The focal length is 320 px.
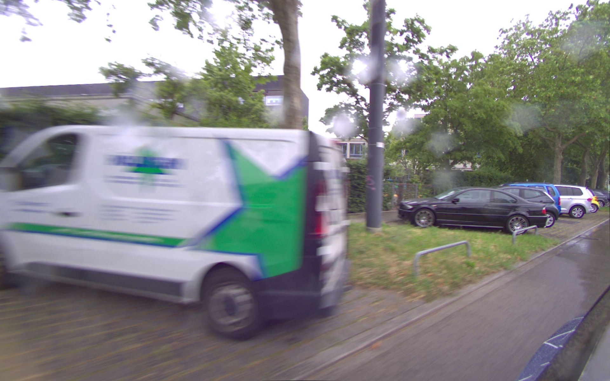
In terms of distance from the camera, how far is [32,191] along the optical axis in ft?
11.3

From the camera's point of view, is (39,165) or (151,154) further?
(39,165)

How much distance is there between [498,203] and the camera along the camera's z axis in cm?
973

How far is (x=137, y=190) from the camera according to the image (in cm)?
312

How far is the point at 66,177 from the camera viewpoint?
134 inches

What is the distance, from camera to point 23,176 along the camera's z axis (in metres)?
3.54

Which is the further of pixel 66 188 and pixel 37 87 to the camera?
pixel 37 87

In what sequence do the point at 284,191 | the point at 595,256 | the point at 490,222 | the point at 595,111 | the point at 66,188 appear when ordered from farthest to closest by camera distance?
the point at 595,111
the point at 490,222
the point at 595,256
the point at 66,188
the point at 284,191

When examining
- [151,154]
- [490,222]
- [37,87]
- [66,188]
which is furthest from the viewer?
[490,222]

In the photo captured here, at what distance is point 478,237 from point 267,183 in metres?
7.16

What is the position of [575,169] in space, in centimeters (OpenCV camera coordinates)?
(3837, -230, 4415)

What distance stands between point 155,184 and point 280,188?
1.27 m

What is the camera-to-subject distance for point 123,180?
3.16 metres

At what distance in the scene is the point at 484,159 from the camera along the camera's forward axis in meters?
30.5

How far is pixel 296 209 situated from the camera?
2.72 m

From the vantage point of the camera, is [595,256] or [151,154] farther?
[595,256]

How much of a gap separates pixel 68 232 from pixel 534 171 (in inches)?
1575

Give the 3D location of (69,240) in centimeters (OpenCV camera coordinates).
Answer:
(-246, 54, 335)

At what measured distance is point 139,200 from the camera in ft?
10.1

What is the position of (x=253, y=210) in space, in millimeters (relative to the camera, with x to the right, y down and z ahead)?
(-425, 206, 2802)

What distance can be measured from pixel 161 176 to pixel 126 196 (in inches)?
17.9

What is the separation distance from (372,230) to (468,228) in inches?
170

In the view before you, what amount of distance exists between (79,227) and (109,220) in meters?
0.41
